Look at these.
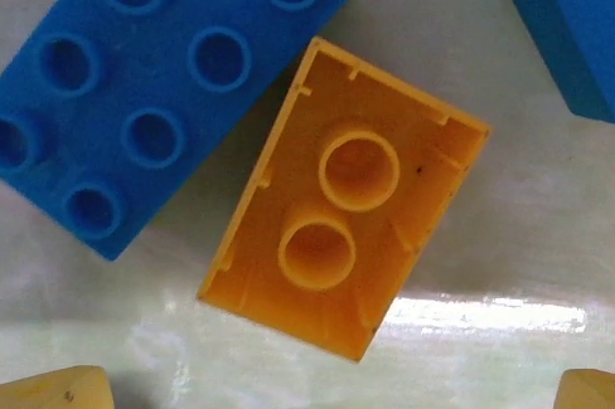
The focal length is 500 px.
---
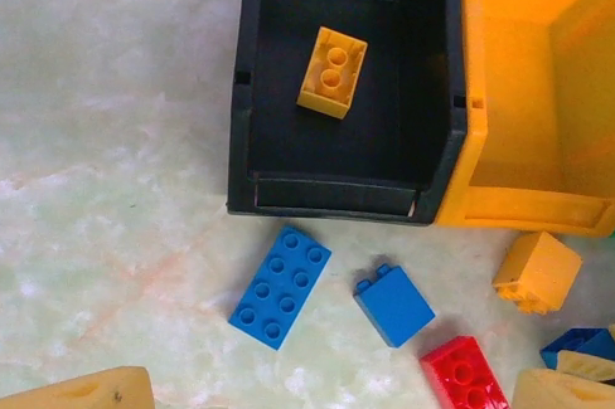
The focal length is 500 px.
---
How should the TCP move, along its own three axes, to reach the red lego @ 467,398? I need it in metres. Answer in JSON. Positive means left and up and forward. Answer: {"left_m": -0.079, "up_m": -0.165, "forward_m": 0.130}
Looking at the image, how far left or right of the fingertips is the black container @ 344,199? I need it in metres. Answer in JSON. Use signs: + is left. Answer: {"left_m": -0.006}
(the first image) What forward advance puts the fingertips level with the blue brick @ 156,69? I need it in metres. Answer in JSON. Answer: {"result_m": 0.007}
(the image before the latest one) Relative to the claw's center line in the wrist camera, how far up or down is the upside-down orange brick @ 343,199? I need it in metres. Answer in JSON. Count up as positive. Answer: {"up_m": 0.032}
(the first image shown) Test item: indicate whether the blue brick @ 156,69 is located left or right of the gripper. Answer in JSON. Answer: {"result": "left"}
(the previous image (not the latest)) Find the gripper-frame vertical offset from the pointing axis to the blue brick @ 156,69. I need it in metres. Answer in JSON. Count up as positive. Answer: {"up_m": 0.054}
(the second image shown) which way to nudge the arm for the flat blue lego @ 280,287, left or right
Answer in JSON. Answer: {"result": "left"}
